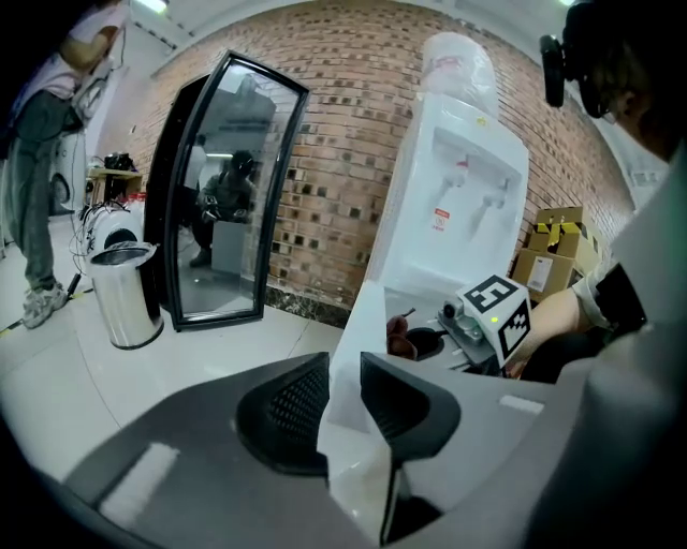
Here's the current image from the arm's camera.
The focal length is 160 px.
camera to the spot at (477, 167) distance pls 10.3 inches
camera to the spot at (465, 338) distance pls 6.1 inches
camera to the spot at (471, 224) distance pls 11.7 inches
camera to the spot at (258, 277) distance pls 24.6 inches
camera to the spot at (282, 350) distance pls 22.7 inches
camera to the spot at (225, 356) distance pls 17.9 inches
